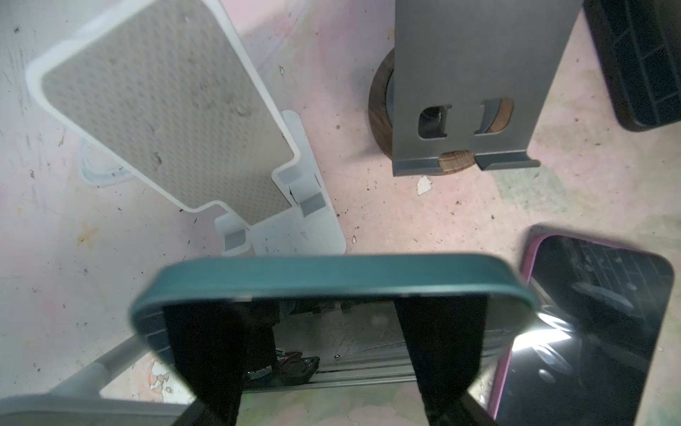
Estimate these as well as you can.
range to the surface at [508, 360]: 14.7 centimetres.
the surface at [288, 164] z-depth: 11.0 centimetres.
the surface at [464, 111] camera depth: 10.9 centimetres.
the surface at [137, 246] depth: 19.8 centimetres.
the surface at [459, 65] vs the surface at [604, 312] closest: The surface at [459, 65].
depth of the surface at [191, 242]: 19.0 centimetres.
